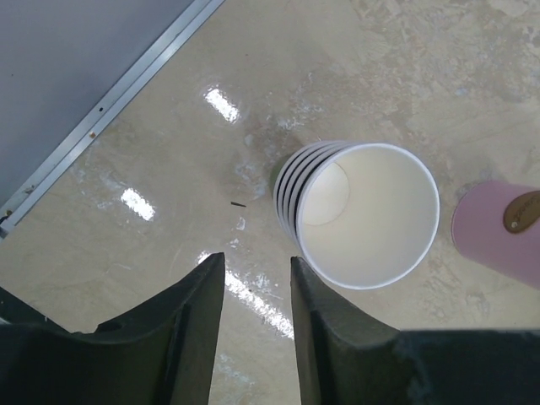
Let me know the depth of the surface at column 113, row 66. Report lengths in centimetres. I'd say 30.4 cm.
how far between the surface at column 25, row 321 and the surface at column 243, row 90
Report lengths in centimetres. ~33.1 cm
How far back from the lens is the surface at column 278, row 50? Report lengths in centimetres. 33.5 cm or so.
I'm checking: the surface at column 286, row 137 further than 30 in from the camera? No
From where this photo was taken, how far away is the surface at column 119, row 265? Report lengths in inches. Roughly 13.6 in from the viewpoint.
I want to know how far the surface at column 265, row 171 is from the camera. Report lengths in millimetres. Approximately 355 mm.
